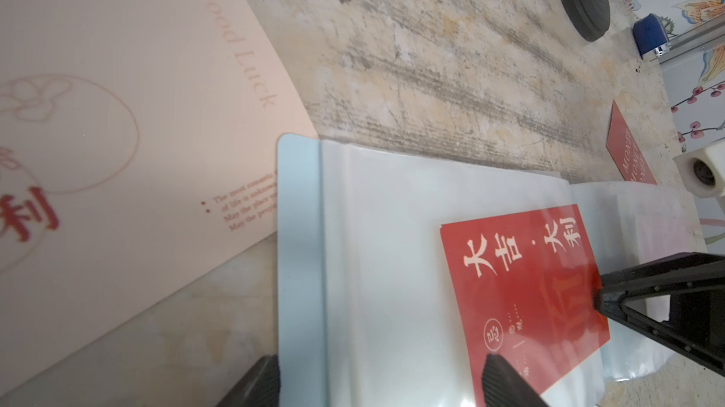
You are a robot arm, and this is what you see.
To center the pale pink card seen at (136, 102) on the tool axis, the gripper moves 3 inches left and 3 inches up.
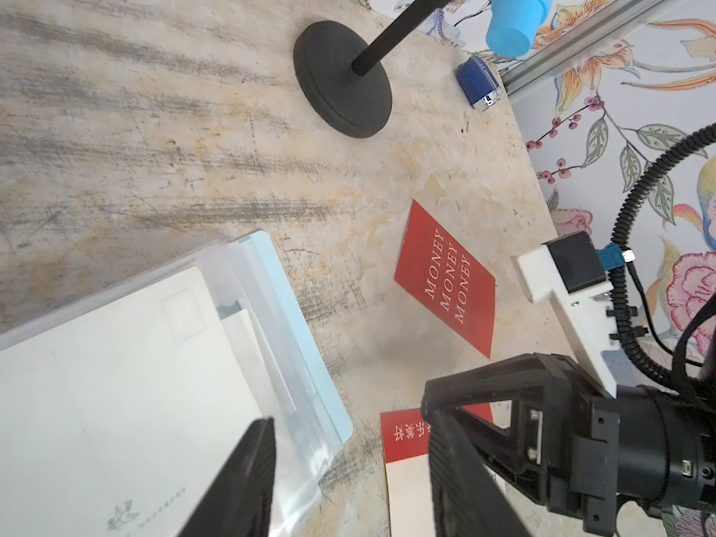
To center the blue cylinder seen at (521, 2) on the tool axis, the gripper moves 3 inches right and 3 inches up.
